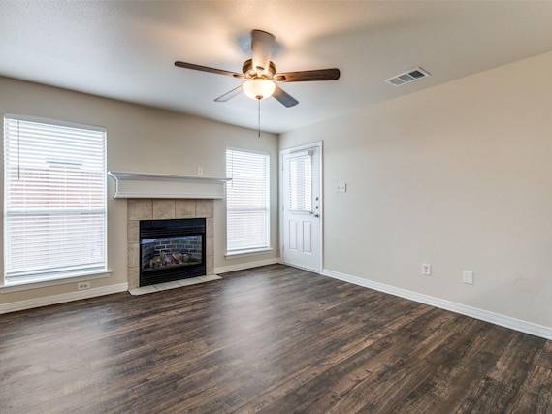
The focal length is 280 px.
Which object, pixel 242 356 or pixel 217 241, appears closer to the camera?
pixel 242 356

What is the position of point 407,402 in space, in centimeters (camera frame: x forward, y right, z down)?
(165, 79, 117)

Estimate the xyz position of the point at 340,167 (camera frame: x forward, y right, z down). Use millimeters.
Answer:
(4203, 989, -603)

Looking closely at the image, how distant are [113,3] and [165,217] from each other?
2682mm

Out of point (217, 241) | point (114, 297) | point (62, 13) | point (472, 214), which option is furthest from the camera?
point (217, 241)

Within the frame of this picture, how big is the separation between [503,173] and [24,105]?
198 inches

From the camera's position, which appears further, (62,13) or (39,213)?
(39,213)

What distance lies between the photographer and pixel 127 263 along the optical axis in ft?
12.2

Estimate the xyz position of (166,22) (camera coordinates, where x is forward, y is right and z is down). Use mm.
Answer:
(2063, -813, -1367)

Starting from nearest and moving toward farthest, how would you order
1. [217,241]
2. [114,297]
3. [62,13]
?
[62,13]
[114,297]
[217,241]

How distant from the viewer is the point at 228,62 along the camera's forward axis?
2610mm

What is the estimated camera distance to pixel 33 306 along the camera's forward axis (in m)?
3.10

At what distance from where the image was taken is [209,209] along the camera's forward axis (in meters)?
4.46

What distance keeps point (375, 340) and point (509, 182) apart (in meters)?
1.97

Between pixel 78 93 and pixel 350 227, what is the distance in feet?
12.9

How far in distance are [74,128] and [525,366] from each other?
16.2 ft

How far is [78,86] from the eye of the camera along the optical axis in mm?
3187

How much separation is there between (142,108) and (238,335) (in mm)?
3218

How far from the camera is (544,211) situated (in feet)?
7.99

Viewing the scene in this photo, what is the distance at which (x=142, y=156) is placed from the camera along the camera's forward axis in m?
3.84

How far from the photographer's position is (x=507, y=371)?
76.0 inches

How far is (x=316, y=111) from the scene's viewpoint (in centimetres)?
402

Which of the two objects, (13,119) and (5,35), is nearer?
(5,35)
